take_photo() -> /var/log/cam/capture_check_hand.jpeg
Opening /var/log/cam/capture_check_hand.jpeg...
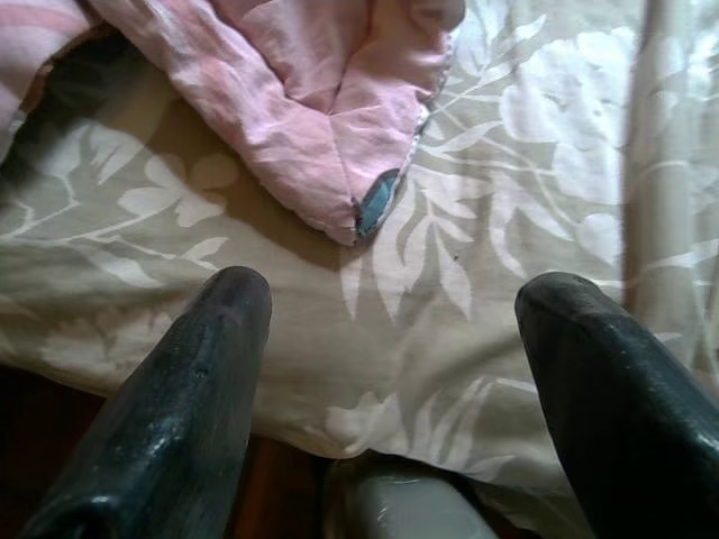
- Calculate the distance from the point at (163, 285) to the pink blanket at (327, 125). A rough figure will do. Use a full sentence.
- The direct distance between the point at (163, 285) and the pink blanket at (327, 125) works out to 12 cm.
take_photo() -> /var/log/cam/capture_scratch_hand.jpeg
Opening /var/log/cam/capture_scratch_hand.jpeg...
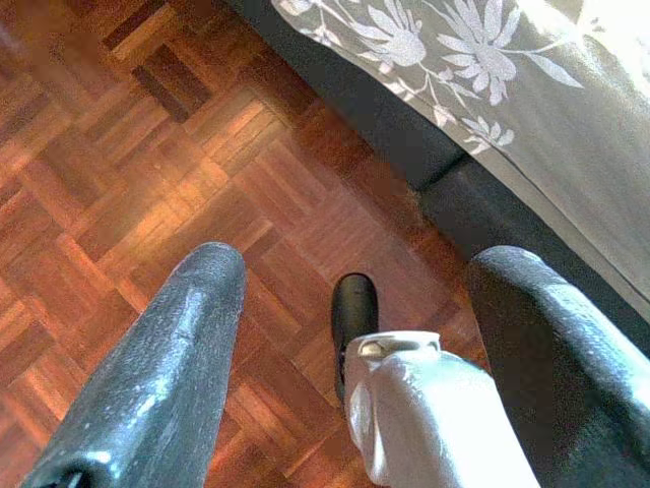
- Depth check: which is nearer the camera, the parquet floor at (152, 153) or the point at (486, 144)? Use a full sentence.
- Looking at the parquet floor at (152, 153) and the point at (486, 144), the camera sits closer to the point at (486, 144).
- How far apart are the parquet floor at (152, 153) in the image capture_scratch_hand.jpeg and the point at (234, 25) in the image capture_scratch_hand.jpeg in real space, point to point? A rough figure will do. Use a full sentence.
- In the real scene, the parquet floor at (152, 153) in the image capture_scratch_hand.jpeg and the point at (234, 25) in the image capture_scratch_hand.jpeg are separated by 26 cm, point to point.
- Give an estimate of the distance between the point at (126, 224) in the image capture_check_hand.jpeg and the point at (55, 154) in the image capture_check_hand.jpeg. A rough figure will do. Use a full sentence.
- The distance of the point at (126, 224) in the image capture_check_hand.jpeg from the point at (55, 154) in the image capture_check_hand.jpeg is about 5 cm.
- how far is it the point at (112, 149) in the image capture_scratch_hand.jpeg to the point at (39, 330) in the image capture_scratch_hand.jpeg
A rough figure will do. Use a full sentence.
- The point at (112, 149) in the image capture_scratch_hand.jpeg and the point at (39, 330) in the image capture_scratch_hand.jpeg sit about 31 cm from each other.
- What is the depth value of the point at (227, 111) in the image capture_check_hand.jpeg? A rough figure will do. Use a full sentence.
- The depth of the point at (227, 111) in the image capture_check_hand.jpeg is 22 cm.
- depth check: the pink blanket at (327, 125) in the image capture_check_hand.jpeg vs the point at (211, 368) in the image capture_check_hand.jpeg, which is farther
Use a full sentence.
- Between the point at (211, 368) in the image capture_check_hand.jpeg and the pink blanket at (327, 125) in the image capture_check_hand.jpeg, the one that lies farther from the camera is the pink blanket at (327, 125) in the image capture_check_hand.jpeg.
